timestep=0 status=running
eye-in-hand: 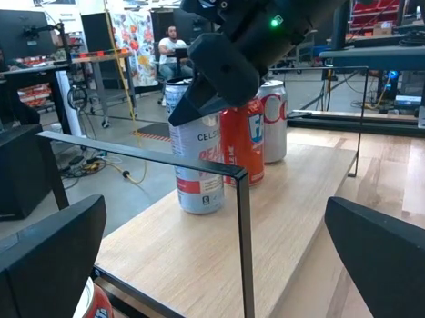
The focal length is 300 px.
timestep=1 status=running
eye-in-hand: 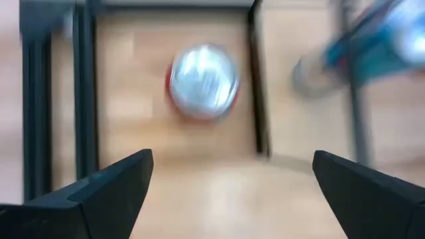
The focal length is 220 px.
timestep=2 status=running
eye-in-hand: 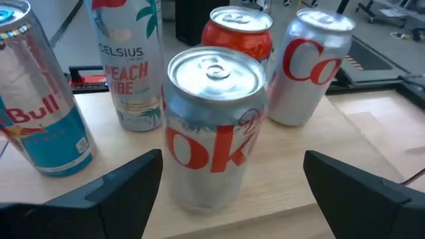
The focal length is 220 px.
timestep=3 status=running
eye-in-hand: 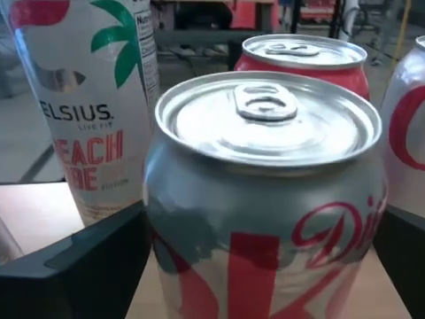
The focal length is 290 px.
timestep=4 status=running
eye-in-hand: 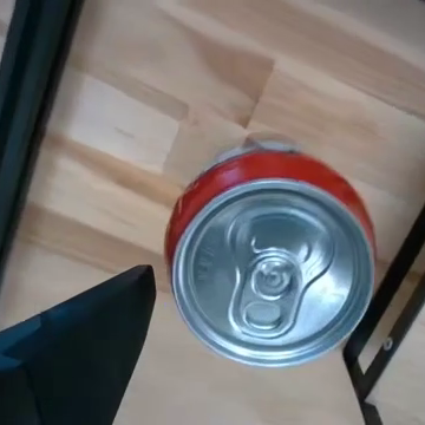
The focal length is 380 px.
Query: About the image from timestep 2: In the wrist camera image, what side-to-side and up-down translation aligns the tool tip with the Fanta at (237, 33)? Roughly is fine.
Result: right: 0.01 m; up: 0.06 m
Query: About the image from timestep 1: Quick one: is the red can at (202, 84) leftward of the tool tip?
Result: yep
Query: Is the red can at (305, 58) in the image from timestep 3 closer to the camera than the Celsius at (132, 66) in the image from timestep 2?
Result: yep
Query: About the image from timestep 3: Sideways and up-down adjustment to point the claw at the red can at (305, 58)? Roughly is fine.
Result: right: 0.02 m; up: 0.06 m
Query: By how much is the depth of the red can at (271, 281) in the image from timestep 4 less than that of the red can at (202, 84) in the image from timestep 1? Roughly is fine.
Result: 0.06 m
